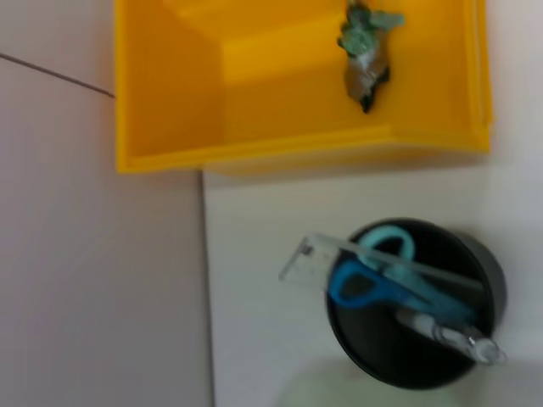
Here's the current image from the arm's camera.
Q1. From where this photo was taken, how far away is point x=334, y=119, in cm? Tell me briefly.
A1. The distance from the camera to point x=334, y=119 is 39.7 cm.

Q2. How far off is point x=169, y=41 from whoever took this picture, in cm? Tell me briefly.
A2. In camera coordinates, point x=169, y=41 has a depth of 38.4 cm.

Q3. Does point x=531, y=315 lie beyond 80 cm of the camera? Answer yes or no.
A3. no

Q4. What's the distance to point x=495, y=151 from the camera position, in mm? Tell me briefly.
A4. The camera is separated from point x=495, y=151 by 341 mm.

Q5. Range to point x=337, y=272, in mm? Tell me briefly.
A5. Point x=337, y=272 lies at roughly 267 mm from the camera.

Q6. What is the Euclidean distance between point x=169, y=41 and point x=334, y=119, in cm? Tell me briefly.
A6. The straight-line distance between point x=169, y=41 and point x=334, y=119 is 13.6 cm.

